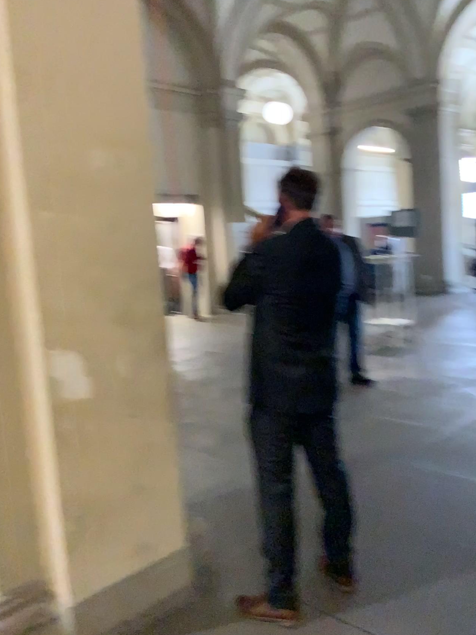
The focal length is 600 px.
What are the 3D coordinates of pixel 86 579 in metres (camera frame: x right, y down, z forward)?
(-0.57, 0.99, 2.29)

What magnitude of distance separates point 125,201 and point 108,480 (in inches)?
42.8

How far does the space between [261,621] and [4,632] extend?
0.96m

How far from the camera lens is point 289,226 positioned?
2.29 meters

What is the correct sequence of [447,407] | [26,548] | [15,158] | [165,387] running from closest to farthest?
1. [15,158]
2. [26,548]
3. [165,387]
4. [447,407]

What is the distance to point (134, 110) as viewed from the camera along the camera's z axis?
2350mm

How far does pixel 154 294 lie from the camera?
246cm

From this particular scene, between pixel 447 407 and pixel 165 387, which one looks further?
pixel 447 407

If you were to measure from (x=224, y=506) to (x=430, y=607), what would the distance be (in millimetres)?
1345

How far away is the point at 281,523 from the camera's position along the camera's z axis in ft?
7.72

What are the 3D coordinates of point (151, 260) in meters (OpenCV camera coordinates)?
(-0.35, -0.23, 2.43)

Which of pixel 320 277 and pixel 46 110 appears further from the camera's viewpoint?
pixel 320 277

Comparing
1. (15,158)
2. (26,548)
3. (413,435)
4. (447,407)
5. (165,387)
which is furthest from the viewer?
(447,407)

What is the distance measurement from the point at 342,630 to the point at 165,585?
0.75m

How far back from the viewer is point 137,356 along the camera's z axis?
242cm

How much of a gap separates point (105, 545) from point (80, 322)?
87 cm

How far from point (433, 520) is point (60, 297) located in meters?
2.22

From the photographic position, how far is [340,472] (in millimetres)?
2560

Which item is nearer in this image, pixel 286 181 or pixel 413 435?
pixel 286 181

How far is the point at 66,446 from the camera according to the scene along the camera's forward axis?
2.21 m

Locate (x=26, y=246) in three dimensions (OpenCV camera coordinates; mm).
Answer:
(-734, -248, 2083)

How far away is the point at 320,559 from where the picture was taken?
2.78 metres

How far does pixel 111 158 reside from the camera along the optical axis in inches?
90.4
